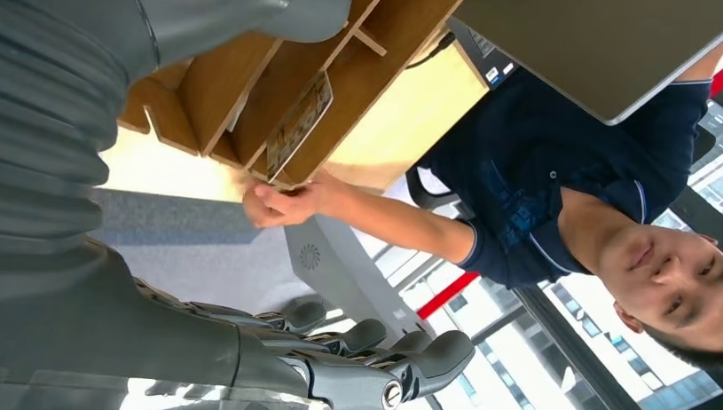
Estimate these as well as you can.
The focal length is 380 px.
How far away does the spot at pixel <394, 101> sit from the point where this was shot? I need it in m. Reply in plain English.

Approximately 0.477 m.

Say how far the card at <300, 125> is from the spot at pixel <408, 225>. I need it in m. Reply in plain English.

I get 0.429 m.

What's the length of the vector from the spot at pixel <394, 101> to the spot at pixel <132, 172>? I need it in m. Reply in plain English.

Roughly 0.298 m.

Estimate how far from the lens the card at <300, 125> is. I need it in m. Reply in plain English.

0.188 m or so.

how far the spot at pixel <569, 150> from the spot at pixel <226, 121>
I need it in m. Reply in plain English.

About 0.620 m apart.

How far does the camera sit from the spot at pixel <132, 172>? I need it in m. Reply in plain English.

The spot at pixel <132, 172> sits about 0.337 m away.

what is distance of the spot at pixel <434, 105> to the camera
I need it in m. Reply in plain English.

Approximately 0.535 m.

